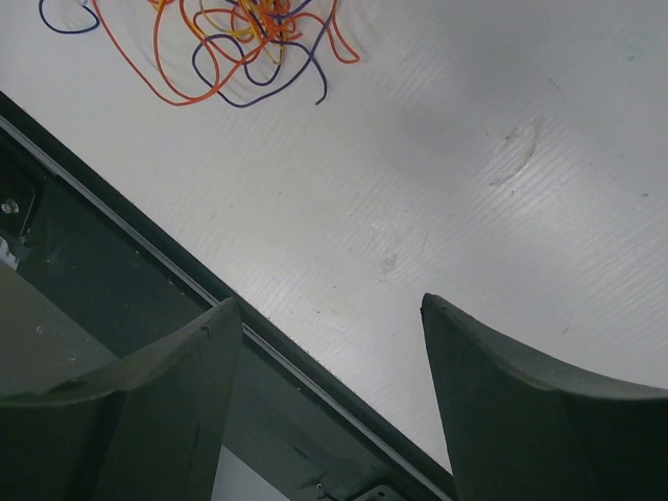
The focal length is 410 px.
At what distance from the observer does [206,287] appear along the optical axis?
357 mm

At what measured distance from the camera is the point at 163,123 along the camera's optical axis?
0.304 metres

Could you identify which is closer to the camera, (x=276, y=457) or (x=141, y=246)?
(x=141, y=246)

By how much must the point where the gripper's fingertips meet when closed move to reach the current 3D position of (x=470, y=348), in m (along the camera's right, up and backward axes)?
(0.034, -0.005, 0.051)

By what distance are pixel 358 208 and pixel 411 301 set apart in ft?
0.266

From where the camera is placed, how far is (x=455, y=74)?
23.9cm

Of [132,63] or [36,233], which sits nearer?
[132,63]

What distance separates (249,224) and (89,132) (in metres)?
0.152

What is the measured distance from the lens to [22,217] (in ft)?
1.216

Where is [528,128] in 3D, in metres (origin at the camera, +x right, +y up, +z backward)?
(0.115, 0.076, -0.240)

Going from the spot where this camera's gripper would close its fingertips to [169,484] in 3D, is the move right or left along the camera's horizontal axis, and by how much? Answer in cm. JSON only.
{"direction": "left", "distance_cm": 3.3}

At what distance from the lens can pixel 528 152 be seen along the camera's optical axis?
0.245 m

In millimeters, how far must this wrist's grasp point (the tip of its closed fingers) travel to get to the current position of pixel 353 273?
162

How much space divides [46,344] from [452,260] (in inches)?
17.31

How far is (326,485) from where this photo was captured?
0.409 m

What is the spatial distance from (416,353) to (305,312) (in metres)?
0.096

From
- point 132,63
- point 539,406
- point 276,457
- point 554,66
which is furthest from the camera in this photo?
point 276,457

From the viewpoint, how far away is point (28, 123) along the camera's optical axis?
1.116 feet

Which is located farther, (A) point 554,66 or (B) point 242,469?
(B) point 242,469

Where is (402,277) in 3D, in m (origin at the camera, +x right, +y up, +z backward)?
(0.049, -0.015, -0.301)

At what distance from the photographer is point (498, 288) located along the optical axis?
28.4 centimetres

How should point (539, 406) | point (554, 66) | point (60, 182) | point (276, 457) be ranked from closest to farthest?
point (539, 406)
point (554, 66)
point (60, 182)
point (276, 457)

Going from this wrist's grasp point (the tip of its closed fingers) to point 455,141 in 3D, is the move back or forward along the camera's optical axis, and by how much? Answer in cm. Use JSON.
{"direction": "forward", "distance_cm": 10.5}

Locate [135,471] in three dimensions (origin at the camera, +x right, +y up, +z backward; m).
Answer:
(-0.035, -0.038, -0.071)

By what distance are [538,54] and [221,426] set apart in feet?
0.796

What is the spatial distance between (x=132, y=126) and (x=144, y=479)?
0.303m

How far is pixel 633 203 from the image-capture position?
9.46 inches
